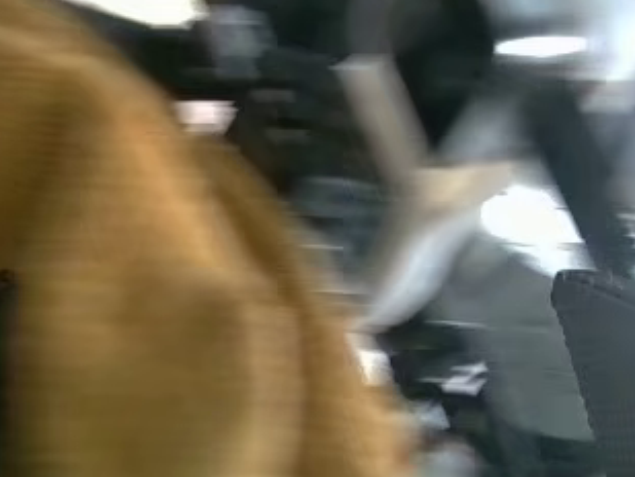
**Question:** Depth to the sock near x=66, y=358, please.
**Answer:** 8.3 centimetres from the camera.

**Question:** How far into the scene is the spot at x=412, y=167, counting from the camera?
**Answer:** 15.2 centimetres, roughly.

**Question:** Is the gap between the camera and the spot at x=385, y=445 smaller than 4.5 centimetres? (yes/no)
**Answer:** No

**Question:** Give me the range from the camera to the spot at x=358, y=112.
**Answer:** Maybe 15.8 centimetres.

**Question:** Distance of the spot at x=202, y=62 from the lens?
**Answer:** Looks like 17.3 centimetres.

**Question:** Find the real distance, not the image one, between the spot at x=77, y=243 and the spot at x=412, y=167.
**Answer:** 8.0 centimetres or so.

